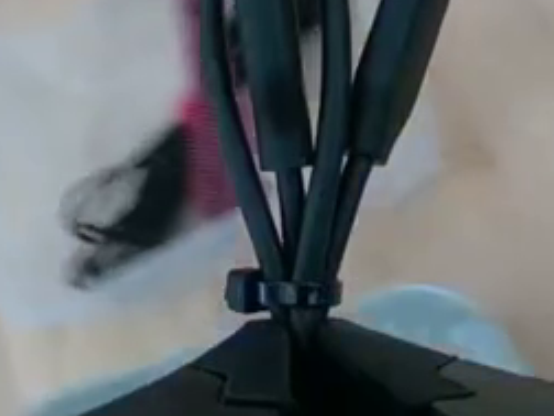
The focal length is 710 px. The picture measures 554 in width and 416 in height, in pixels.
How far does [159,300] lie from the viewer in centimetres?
34.7

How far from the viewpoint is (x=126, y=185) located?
14.43 inches

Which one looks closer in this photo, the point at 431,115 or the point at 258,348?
the point at 258,348

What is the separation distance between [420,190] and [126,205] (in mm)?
154

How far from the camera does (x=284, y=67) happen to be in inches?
4.01

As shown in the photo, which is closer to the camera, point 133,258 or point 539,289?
point 539,289

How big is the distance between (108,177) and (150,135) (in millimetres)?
33

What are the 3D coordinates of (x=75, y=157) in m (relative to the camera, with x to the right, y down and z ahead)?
(-0.111, -0.028, 0.387)

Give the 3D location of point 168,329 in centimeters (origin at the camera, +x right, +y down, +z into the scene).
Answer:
(-5.4, 5.9, 34.3)

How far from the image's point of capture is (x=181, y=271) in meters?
0.344

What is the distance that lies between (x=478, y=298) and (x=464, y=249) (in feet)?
0.063

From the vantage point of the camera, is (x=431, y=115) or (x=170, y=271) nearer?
(x=431, y=115)

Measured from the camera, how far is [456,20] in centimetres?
29.6

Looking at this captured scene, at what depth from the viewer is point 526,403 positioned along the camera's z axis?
6.4cm

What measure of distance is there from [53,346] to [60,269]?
4.2cm

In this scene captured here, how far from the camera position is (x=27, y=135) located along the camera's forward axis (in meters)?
0.407

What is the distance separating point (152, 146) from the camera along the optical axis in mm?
361
